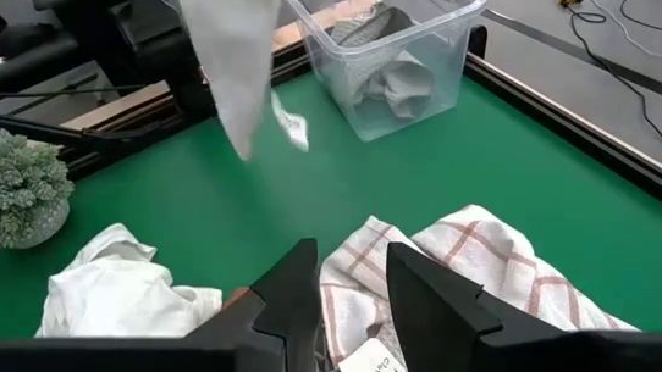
How far into the scene is point (276, 251), counting from the camera? (Unit: centimeters) -> 44.9 cm
Which is the closer of the two, point (580, 227) or point (331, 312)? -> point (331, 312)
Calculate the distance from point (487, 151) to point (276, 251). (Unit: centimeters) -> 28.6 cm
What distance is point (186, 207) from the camera at? (Unit: centimeters) -> 52.1 cm
